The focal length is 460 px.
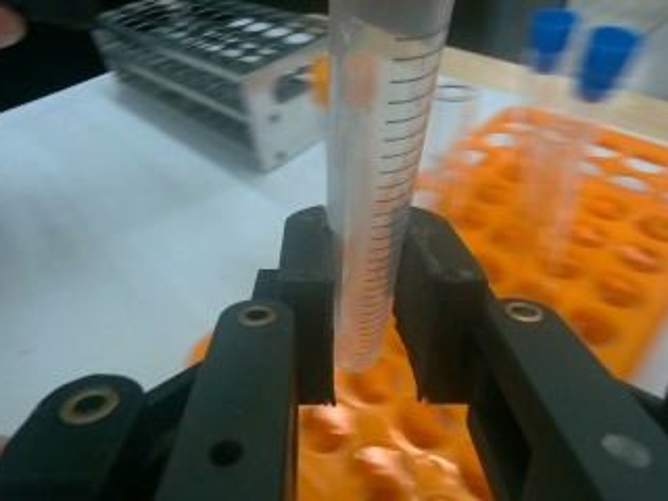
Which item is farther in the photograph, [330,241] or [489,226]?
[489,226]

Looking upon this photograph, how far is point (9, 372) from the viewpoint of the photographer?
0.754 ft

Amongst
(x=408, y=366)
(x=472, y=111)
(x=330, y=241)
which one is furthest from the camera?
(x=472, y=111)

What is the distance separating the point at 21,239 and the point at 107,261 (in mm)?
75

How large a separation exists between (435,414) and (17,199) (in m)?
0.35

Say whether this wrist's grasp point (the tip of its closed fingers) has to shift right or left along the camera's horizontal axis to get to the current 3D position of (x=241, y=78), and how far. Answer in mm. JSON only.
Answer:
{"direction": "left", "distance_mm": 67}

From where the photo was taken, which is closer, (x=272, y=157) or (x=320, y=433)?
(x=320, y=433)

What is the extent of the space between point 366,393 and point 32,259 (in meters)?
0.25

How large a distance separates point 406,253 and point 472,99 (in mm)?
347

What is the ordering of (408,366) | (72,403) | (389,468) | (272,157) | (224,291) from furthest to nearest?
1. (272,157)
2. (224,291)
3. (408,366)
4. (389,468)
5. (72,403)

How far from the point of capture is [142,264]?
0.28m

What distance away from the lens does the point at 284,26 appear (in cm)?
34.1

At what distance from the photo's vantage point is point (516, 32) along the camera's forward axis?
1.59 meters

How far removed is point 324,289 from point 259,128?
26.1 cm

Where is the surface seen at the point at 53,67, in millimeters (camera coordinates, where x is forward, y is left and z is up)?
(509, 319, 208)

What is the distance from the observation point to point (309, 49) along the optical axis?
313 mm

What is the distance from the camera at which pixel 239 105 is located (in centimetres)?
30.9

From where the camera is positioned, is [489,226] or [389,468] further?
[489,226]

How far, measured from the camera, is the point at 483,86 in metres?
0.44

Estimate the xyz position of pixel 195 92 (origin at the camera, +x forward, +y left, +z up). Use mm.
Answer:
(345, 106, 120)

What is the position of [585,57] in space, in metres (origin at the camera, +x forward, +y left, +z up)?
(0.148, -0.082, 0.063)

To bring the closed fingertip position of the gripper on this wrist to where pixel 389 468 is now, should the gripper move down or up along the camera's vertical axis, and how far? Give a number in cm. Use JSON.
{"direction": "down", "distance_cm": 6.0}

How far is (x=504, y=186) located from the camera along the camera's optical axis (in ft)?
0.73

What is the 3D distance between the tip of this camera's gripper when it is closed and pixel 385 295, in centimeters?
2.0

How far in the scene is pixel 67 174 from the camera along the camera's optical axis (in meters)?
0.36

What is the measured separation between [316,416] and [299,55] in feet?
0.81

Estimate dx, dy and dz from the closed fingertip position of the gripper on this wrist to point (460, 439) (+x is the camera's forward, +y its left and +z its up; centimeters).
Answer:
(2.8, -3.1, -5.2)
